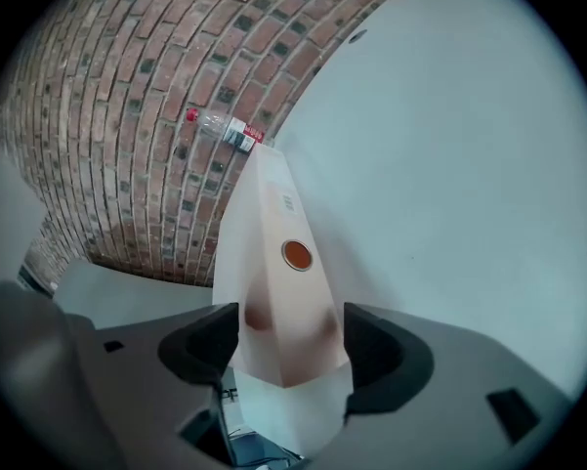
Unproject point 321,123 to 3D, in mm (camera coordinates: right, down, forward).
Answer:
(48, -184, 208)

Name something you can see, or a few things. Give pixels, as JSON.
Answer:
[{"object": "orange round seal", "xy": [296, 255]}, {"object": "envelope", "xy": [280, 279]}]

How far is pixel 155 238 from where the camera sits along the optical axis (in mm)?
471

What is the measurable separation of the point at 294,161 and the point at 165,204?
1.528 feet

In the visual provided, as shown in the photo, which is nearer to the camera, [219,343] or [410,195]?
[219,343]

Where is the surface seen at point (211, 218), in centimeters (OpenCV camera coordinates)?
(-30.6, -6.2, 50.5)

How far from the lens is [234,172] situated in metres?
0.42

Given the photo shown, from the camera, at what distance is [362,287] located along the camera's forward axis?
11.1cm

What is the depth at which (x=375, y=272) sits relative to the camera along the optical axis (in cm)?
10.6

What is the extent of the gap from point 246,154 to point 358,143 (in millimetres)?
356

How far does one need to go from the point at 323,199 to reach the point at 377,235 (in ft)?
0.26

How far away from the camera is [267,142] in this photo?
13.56 inches

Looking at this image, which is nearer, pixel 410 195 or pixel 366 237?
pixel 410 195

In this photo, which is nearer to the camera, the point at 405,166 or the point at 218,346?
the point at 218,346

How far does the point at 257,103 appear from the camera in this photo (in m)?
0.30

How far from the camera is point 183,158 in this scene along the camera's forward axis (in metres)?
0.34

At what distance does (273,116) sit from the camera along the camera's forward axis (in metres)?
0.34

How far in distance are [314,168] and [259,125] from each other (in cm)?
28.3
